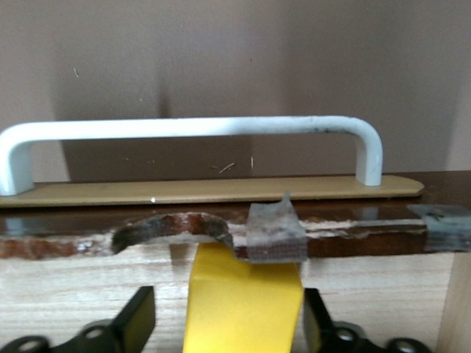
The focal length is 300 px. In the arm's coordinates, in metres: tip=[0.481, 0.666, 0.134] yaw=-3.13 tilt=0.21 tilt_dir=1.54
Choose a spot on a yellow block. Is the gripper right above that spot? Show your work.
Yellow block: pixel (244, 305)
Spot straight below the gripper: (232, 299)
Offset right in the picture ~ 0.008 m
Offset up in the picture ~ 0.016 m
Picture right, in the arm's axes = (cos(yaw), sin(yaw)) = (cos(-3.13), sin(-3.13)) = (-1.000, -0.012)
Picture up, in the arm's axes = (-sin(yaw), cos(yaw)) = (0.012, -1.000)
Move = offset right * picture right + offset up * picture up = 0.008 * (-1.000, -0.012) + 0.016 * (0.012, -1.000) = (-0.008, -0.016) m
New position = tip + move = (0.481, 0.666) + (-0.008, -0.016) = (0.473, 0.650) m
Length of the move = sqrt((-0.008)**2 + (-0.016)**2) = 0.018 m
Lined up (within 0.02 m)? 0.018 < 0.02, so yes
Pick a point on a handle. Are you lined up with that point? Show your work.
Handle: pixel (17, 139)
Spot straight below the gripper: (232, 299)
Offset right in the picture ~ -0.088 m
Offset up in the picture ~ 0.089 m
Picture right, in the arm's axes = (cos(yaw), sin(yaw)) = (cos(-3.13), sin(-3.13)) = (-1.000, -0.012)
Picture up, in the arm's axes = (-sin(yaw), cos(yaw)) = (0.012, -1.000)
Move = offset right * picture right + offset up * picture up = -0.088 * (-1.000, -0.012) + 0.089 * (0.012, -1.000) = (0.089, -0.088) m
New position = tip + move = (0.481, 0.666) + (0.089, -0.088) = (0.570, 0.578) m
Length of the move = sqrt(0.089**2 + (-0.088)**2) = 0.125 m
Lined up (within 0.02 m)? 0.125 >= 0.02, so no
